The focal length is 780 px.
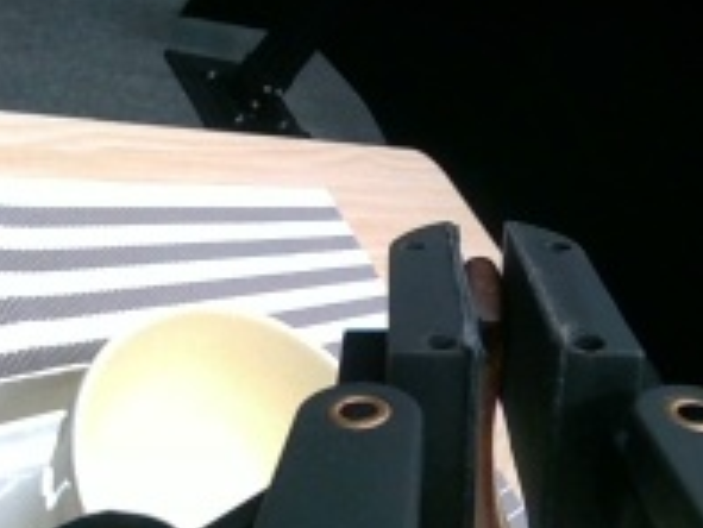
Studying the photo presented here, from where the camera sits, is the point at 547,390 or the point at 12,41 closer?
the point at 547,390

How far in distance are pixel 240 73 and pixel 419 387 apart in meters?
1.761

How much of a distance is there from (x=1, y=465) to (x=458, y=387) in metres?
0.225

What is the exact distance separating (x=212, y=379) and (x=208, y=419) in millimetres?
16

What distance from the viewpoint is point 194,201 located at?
41.0 cm

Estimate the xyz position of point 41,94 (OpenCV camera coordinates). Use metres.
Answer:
(-0.562, -0.310, 1.443)

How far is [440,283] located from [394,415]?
0.089 ft

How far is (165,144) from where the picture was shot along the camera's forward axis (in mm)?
425

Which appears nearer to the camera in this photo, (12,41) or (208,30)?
(12,41)

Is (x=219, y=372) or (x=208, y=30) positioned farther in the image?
(x=208, y=30)

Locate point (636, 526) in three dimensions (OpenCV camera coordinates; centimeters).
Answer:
(2.7, 2.5, 7.2)

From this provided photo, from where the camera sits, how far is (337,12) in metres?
1.647

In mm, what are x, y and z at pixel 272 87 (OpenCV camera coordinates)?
(-173, -398, 1750)

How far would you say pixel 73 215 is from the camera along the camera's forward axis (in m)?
0.352

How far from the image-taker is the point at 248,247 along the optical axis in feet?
1.360

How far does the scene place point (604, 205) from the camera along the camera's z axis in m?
1.417

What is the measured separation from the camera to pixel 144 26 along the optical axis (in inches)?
70.85

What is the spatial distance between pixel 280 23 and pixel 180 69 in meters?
0.247

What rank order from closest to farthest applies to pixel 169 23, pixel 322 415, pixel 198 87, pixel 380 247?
pixel 322 415 < pixel 380 247 < pixel 198 87 < pixel 169 23

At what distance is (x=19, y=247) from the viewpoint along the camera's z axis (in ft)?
1.059

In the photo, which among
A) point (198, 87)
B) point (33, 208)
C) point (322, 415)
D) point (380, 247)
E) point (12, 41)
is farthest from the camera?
point (198, 87)

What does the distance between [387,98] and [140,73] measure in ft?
1.752

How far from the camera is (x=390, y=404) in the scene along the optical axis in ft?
0.237
